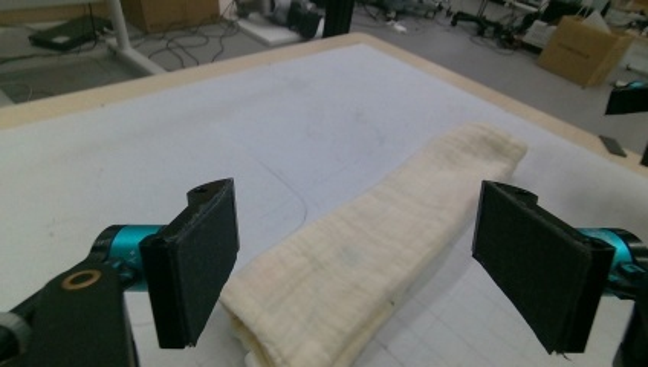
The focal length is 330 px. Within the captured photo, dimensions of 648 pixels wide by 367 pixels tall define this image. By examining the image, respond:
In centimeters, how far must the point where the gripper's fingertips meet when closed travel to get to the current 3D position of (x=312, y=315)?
9.1

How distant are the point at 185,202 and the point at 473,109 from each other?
0.362 m

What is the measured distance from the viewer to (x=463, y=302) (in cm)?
21.2

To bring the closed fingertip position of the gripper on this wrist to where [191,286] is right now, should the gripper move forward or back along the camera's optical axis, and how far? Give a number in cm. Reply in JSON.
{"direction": "back", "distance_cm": 4.1}

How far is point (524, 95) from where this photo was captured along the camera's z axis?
84.20 inches

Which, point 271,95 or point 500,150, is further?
point 271,95

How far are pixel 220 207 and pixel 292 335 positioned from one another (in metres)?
0.101

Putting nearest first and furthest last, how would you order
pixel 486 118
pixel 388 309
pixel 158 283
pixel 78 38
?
pixel 158 283 → pixel 388 309 → pixel 486 118 → pixel 78 38

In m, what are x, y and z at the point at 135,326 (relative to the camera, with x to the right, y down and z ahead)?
(-0.099, 0.076, 0.173)

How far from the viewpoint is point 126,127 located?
292mm

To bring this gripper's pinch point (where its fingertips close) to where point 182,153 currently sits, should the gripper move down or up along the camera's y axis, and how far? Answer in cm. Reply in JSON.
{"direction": "up", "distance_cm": 3.1}

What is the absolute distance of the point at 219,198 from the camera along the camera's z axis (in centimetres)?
8.8

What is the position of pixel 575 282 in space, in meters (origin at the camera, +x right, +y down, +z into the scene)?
(0.050, 0.020, 0.065)

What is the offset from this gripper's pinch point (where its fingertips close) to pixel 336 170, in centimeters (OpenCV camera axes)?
(0.2, -1.7, 17.9)

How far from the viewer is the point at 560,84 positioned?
239.1 centimetres

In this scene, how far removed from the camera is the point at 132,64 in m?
1.614

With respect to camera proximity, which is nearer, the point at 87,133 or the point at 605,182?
the point at 87,133

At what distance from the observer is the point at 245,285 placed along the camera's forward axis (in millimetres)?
169

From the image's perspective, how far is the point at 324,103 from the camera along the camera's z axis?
1.241 feet

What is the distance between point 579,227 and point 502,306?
13.6 cm

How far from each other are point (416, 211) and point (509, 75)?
2610 millimetres

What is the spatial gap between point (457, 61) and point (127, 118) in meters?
2.569

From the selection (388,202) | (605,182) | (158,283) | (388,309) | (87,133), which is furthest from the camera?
(605,182)

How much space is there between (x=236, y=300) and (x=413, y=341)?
0.103m

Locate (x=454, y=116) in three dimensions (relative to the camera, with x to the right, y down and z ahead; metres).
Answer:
(0.160, -0.079, 0.400)

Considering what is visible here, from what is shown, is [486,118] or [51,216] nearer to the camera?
[51,216]

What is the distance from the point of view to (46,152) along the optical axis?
0.256m
